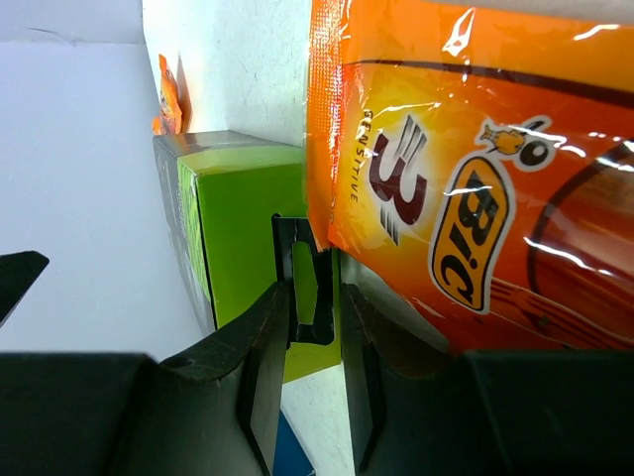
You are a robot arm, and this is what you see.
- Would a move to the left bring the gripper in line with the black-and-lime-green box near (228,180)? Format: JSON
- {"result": true}
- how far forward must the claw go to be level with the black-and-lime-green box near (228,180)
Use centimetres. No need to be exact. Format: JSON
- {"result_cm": 2}
